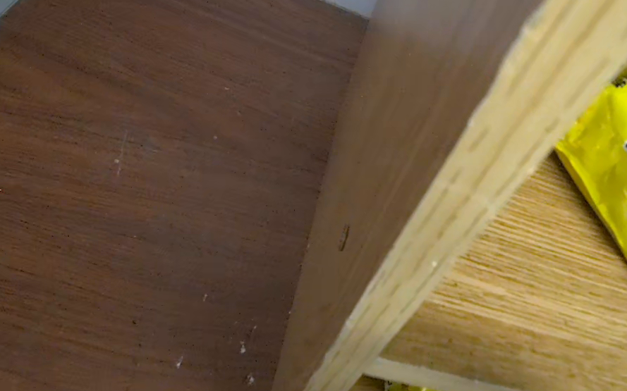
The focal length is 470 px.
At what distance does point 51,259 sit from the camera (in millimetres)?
291

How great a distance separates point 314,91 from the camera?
410 mm

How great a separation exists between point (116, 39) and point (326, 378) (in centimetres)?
33.7

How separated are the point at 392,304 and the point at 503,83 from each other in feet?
0.18

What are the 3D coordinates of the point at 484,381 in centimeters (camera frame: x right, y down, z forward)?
(4.4, 4.5, 11.6)

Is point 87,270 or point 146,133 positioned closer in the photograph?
point 87,270

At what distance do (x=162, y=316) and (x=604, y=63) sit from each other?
0.27 meters

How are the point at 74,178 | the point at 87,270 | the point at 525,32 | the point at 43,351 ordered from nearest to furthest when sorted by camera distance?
the point at 525,32, the point at 43,351, the point at 87,270, the point at 74,178

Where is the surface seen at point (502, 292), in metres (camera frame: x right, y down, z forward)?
(0.056, 0.027, 0.131)

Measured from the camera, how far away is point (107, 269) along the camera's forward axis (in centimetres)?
29.2

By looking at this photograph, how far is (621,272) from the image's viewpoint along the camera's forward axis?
143 millimetres

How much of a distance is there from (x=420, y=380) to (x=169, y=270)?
0.682ft

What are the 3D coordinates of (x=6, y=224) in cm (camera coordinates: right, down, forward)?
(-16.1, 1.5, 29.8)

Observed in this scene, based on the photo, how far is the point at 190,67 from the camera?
1.293ft

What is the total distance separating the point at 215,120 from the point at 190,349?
0.16 meters

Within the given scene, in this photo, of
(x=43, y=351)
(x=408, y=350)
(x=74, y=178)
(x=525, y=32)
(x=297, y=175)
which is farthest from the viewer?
(x=297, y=175)

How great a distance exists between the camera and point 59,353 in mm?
265

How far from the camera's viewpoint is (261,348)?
0.920 ft

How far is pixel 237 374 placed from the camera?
271mm

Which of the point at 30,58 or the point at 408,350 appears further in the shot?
the point at 30,58

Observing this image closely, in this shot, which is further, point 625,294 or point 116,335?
point 116,335

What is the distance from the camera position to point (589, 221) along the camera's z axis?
0.15m

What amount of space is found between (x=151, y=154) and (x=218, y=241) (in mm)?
75
